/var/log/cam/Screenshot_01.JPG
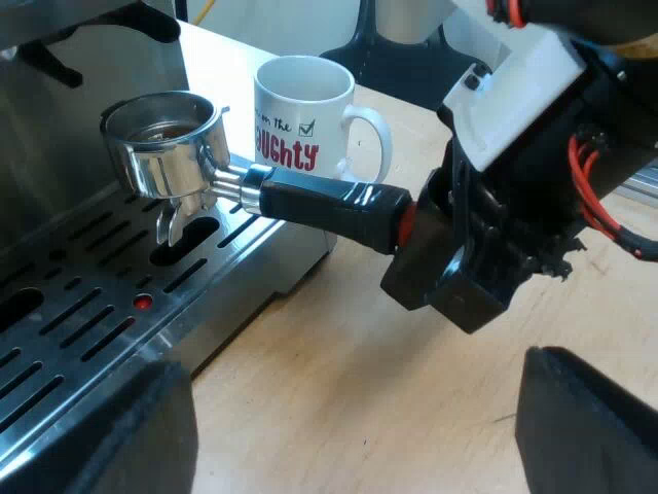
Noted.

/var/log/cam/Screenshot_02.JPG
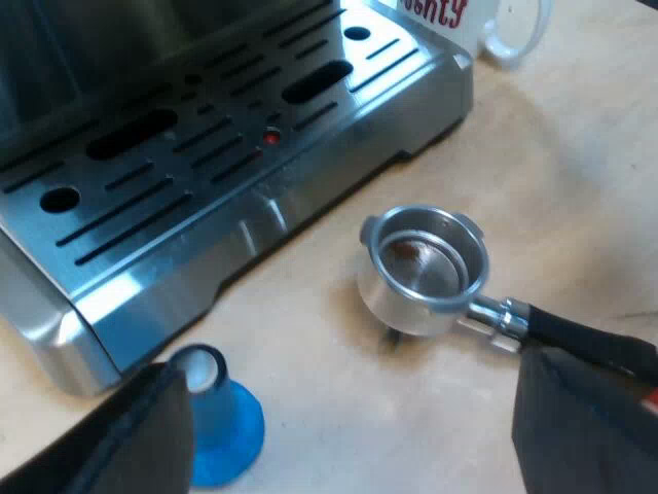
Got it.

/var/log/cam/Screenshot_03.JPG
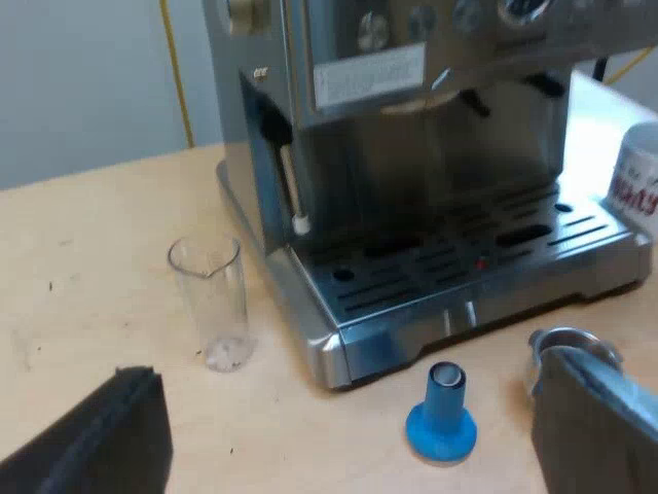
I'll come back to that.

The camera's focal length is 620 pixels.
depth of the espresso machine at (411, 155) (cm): 54.7
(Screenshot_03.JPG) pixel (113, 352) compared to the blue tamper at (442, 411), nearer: blue tamper at (442, 411)
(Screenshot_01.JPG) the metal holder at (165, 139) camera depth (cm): 32.1
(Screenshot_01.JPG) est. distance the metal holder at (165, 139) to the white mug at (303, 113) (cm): 17.5
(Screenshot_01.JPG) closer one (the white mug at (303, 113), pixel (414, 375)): pixel (414, 375)
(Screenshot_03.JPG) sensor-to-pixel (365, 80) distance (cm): 35.9
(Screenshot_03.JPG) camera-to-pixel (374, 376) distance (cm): 50.4
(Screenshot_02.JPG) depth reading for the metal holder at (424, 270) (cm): 31.4
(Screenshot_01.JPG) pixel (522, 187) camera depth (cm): 22.4
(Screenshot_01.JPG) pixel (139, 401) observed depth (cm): 9.8
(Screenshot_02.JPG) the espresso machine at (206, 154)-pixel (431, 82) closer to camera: espresso machine at (206, 154)
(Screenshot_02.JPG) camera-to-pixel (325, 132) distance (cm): 35.7
